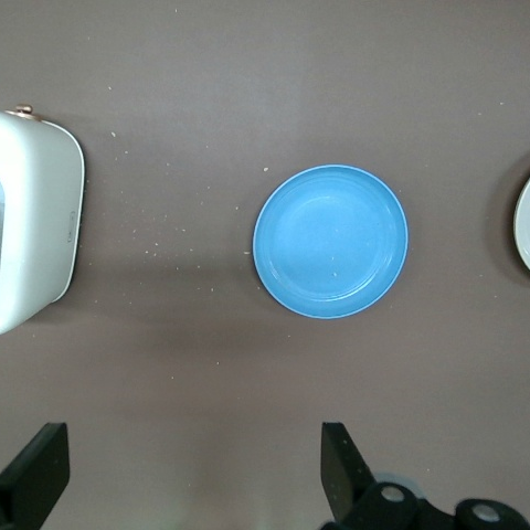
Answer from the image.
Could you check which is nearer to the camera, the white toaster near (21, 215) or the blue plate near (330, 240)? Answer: It's the white toaster.
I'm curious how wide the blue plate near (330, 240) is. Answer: I'd say 20.0cm.
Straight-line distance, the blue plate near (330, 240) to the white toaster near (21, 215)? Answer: Looks like 36.8cm.
